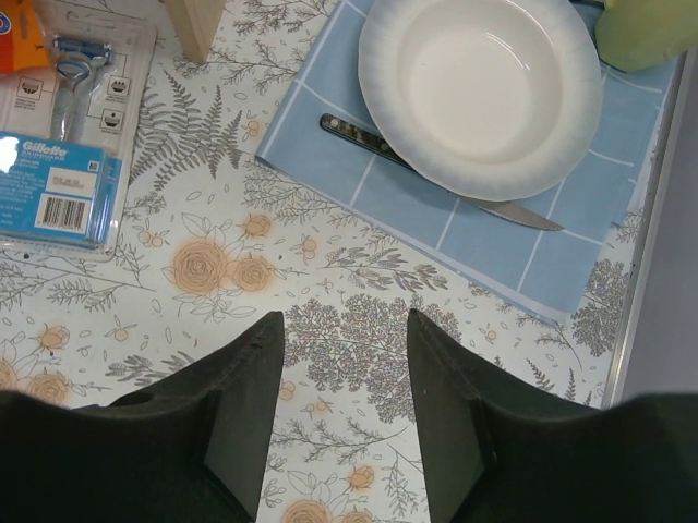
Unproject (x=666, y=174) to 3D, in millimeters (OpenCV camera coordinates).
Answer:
(321, -92, 428)

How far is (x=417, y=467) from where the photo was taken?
0.35 m

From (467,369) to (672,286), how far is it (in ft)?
1.37

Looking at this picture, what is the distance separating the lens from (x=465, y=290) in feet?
1.22

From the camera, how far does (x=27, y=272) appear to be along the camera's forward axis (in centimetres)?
31.8

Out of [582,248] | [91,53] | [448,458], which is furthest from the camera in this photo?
[582,248]

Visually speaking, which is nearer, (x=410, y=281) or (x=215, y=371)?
(x=215, y=371)

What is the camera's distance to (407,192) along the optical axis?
367 mm

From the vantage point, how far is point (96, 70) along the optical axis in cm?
33.6

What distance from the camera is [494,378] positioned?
0.09 meters

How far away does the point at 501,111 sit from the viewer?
0.38m

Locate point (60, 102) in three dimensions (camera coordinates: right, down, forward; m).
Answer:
(-0.225, -0.127, 0.330)

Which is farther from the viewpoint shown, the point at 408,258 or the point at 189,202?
the point at 408,258

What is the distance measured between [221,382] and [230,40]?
0.35 metres

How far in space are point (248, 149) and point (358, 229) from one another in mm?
112

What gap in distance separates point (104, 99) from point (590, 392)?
0.48 metres

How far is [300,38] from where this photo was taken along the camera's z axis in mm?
365
